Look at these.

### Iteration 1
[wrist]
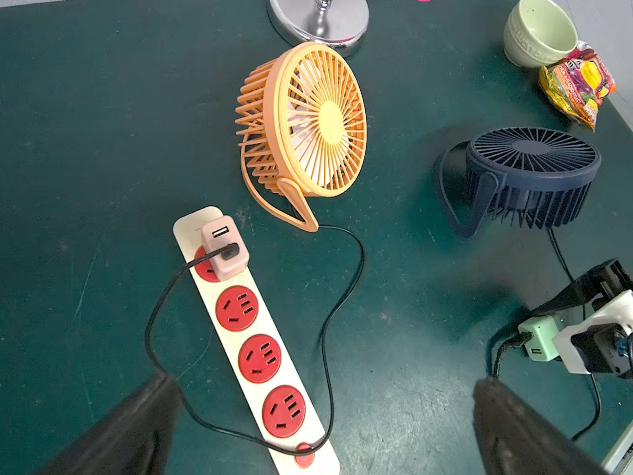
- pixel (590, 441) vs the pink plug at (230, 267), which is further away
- pixel (590, 441)
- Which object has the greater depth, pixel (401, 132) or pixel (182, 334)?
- pixel (401, 132)

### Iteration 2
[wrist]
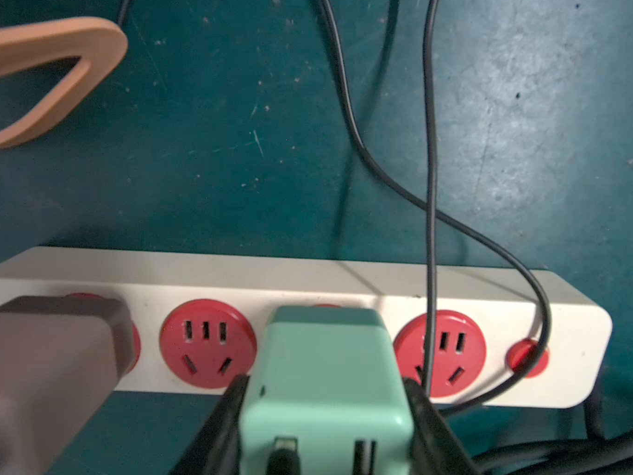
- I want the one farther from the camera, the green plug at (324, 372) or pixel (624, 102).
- pixel (624, 102)
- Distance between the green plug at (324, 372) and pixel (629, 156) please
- 5.7 in
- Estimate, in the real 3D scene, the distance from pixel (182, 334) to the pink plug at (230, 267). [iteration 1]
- 3.8 in
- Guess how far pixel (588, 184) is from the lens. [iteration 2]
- 4.8 in
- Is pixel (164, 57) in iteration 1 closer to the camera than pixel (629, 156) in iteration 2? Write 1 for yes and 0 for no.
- 0
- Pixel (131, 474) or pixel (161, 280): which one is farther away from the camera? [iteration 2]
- pixel (131, 474)
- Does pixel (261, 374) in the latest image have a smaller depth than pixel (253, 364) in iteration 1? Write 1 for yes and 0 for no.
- 1
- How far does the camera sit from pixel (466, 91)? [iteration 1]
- 18.1 in
